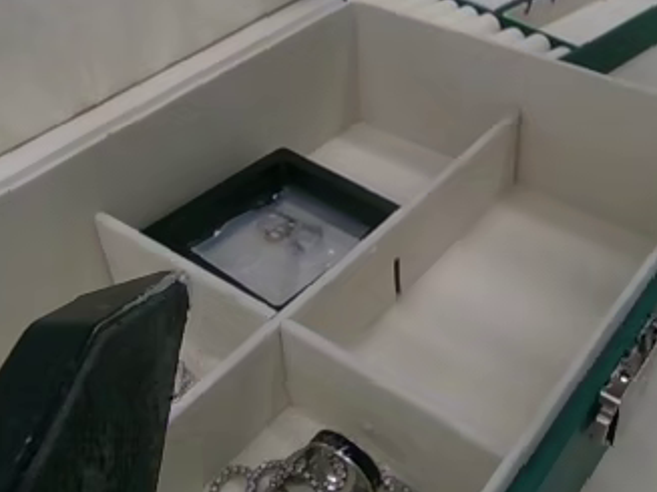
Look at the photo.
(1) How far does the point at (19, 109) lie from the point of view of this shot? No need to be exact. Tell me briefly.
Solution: From the viewpoint of this photo, the point at (19, 109) is 0.25 m away.
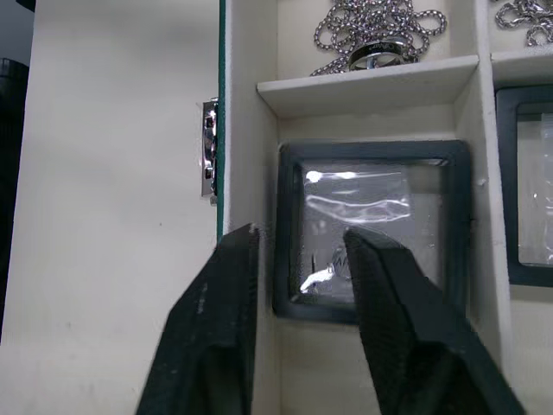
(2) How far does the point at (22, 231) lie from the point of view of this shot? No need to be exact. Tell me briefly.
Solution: From the viewpoint of this photo, the point at (22, 231) is 0.20 m away.
